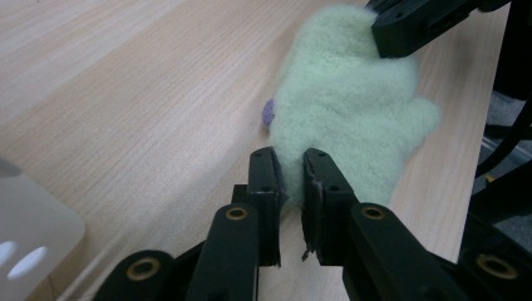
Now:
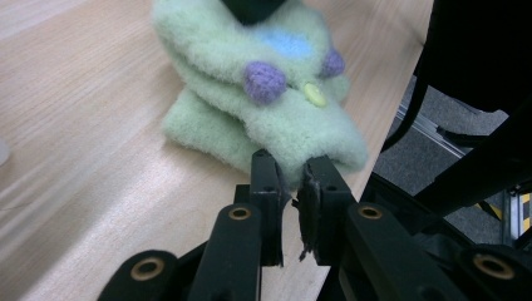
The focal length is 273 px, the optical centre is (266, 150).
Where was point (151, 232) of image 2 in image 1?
out of view
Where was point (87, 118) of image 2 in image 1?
[158, 174]
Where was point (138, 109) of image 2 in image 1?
[211, 158]
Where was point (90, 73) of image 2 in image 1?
[155, 118]
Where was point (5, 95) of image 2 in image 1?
[71, 153]
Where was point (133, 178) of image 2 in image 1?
hidden
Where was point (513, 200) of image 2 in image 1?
out of view
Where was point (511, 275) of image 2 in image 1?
on the gripper
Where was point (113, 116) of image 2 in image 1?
[185, 168]
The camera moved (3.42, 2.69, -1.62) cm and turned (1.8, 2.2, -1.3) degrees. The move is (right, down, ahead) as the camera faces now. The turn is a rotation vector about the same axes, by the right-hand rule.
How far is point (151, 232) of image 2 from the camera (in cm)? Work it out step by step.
Match in image 1: out of view, so can't triangulate
Estimated depth: about 11.1 cm
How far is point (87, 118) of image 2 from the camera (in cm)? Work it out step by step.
Match in image 1: (158, 174)
Lens distortion: small
With the camera's turn undone = (158, 174) rotated by (-1.8, -2.2, 1.3) degrees = (145, 181)
Disparity in y = 181 - 118 = 63 px
Pixels from centre = 181 - 150 = 31 px
Depth = (focal length * move down - pixels from centre * move ahead) / disparity = (273 * 2.69 - 31 * (-1.62)) / 63 = (734.37 - (-50.22)) / 63 = 784.59 / 63 = 12.5 cm
